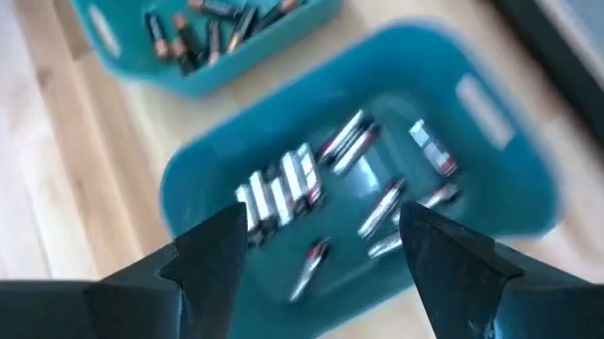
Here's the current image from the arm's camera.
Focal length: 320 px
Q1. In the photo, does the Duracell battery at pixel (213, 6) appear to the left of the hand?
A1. yes

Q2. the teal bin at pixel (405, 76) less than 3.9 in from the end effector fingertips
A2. no

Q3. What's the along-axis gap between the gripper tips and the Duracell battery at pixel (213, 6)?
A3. Around 228 mm to go.

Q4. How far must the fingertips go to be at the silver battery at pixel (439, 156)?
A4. Approximately 171 mm.

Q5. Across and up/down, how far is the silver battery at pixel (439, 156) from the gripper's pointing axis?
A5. It's 103 mm to the right and 26 mm down in the gripper's frame.

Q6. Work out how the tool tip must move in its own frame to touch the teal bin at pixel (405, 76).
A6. Measured from the fingertips in the gripper frame, the teal bin at pixel (405, 76) lies 73 mm to the right, 32 mm up and 146 mm forward.

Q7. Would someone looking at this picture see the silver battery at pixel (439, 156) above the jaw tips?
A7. Yes.

